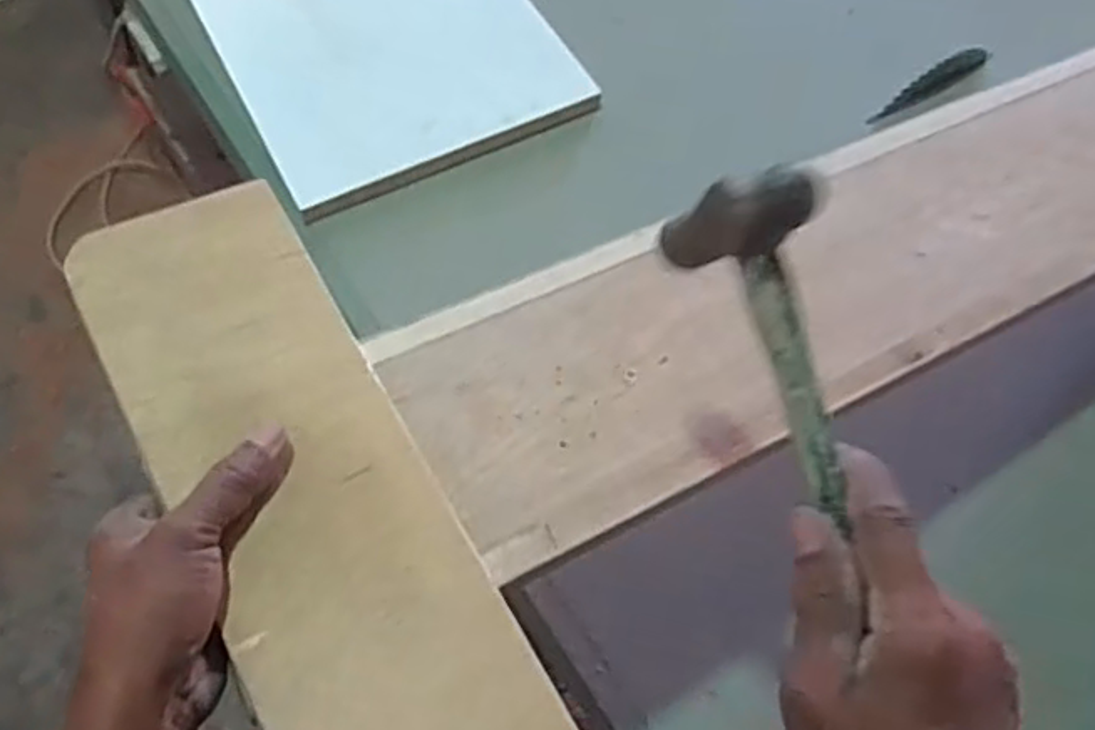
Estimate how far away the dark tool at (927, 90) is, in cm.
86.6
